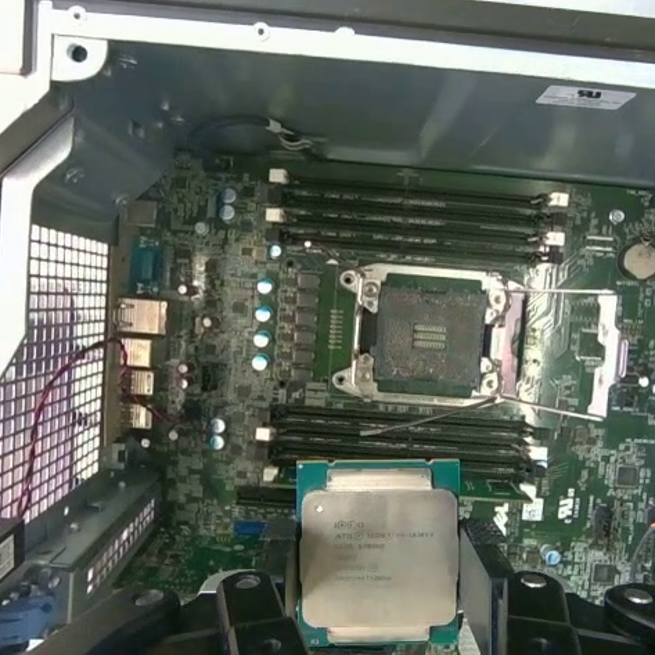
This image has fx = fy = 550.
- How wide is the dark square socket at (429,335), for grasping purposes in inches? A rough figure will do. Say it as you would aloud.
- Two inches.
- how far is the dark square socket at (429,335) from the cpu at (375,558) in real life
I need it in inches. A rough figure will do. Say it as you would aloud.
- Seven inches.
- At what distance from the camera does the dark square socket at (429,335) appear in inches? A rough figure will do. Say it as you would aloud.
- Twelve inches.
